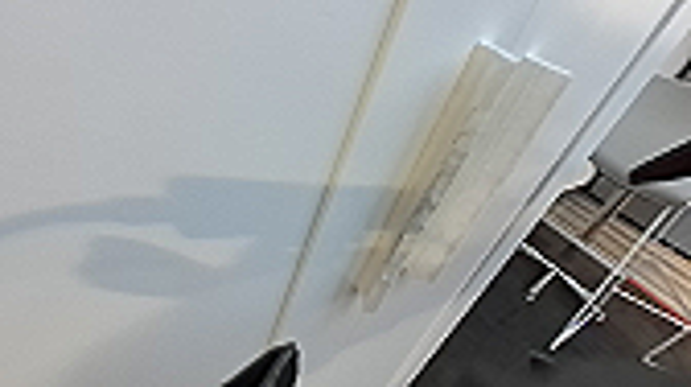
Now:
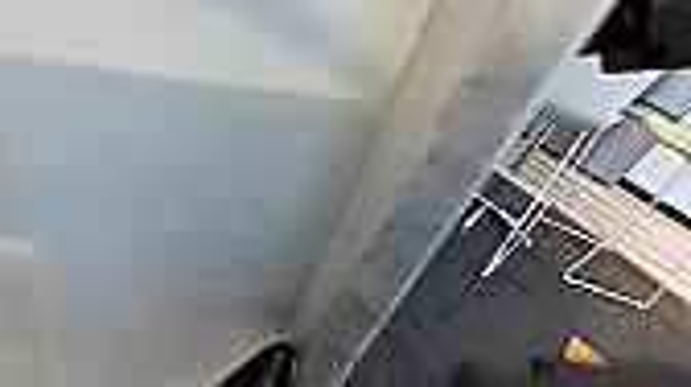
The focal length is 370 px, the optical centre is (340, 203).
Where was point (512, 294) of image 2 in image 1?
[584, 372]
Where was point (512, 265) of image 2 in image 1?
[582, 340]
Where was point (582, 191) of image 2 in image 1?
[663, 265]
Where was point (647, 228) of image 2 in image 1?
out of view
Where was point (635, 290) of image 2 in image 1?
out of view
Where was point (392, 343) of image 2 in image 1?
out of view
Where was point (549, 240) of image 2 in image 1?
[624, 316]
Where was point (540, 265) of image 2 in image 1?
[615, 343]
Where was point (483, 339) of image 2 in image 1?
out of view
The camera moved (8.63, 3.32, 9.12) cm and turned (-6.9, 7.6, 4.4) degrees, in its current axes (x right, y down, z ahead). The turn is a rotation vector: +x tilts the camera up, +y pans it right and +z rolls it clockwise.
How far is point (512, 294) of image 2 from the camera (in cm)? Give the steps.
Match in image 1: (584, 372)
Lens distortion: small
Corrected for the turn = (584, 372) rotated by (6.9, -7.6, -4.4) degrees = (520, 296)
Disparity in x = 520 - 512 = 8 px, too small to triangulate
Depth ≈ 165.2 cm
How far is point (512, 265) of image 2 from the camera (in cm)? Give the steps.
Match in image 1: (582, 340)
Lens distortion: small
Corrected for the turn = (582, 340) rotated by (6.9, -7.6, -4.4) degrees = (518, 268)
Disparity in x = 518 - 512 = 6 px, too small to triangulate
Depth ≈ 180.8 cm
